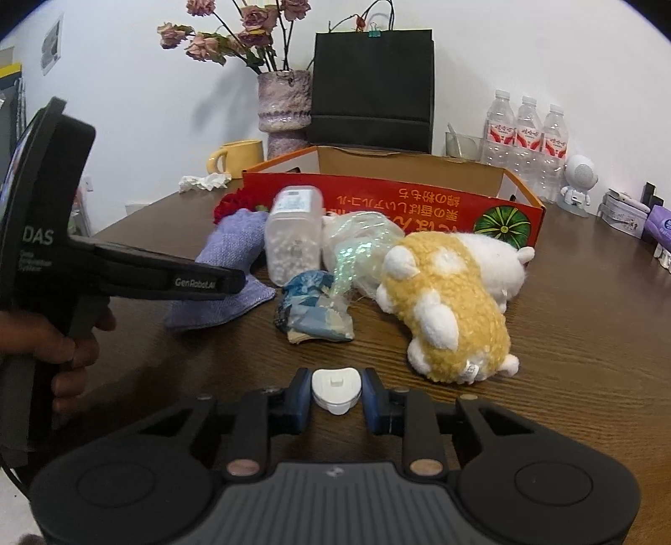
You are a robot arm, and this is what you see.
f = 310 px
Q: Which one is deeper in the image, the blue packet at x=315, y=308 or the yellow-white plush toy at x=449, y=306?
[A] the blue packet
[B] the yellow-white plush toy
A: A
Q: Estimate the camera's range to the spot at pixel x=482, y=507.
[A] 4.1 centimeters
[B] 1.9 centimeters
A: A
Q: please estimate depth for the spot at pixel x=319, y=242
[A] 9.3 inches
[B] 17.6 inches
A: A
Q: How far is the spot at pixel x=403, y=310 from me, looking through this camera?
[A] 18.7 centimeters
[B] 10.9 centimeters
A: A
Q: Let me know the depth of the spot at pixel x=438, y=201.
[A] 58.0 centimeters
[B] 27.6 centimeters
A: B
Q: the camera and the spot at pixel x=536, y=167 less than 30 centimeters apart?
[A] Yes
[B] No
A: B
